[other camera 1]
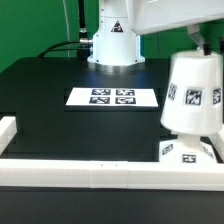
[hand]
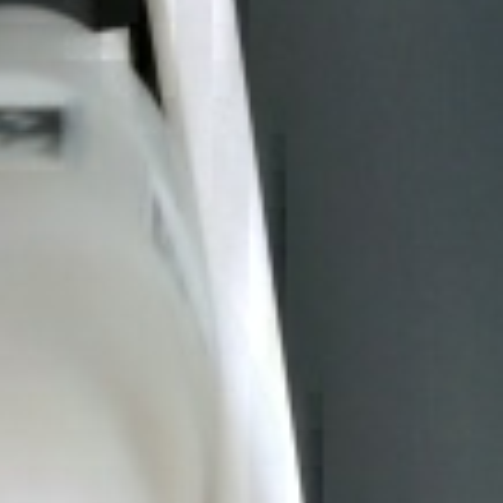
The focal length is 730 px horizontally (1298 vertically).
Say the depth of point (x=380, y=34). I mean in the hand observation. Around 0.272 m.
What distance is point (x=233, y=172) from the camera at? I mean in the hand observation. Around 0.225 m.
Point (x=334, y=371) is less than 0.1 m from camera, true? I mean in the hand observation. No.
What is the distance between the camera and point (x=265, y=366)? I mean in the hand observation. Around 0.225 m.
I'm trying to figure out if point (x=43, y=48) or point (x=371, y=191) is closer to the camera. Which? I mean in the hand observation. Point (x=43, y=48).
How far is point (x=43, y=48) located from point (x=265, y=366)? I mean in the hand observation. Around 0.091 m.
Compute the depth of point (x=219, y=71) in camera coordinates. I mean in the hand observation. Around 0.221 m.
